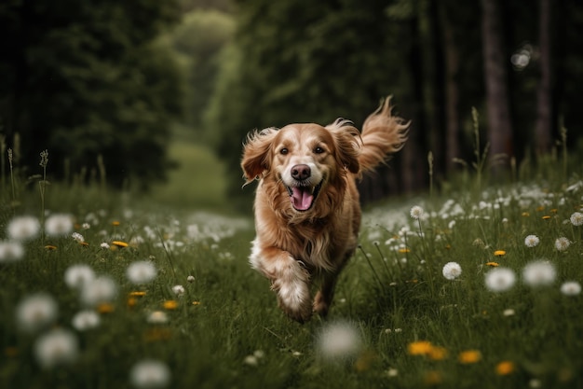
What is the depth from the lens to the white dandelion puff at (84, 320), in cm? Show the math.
Edge pixels: (71, 320), (100, 320)
True size across the view: about 10.5 cm
Size in pixels = 100 - 71 = 29 px
Focal length: about 510 px
Depth = focal length * true size / size in pixels = 510 * 10.5 / 29 = 184.7 cm
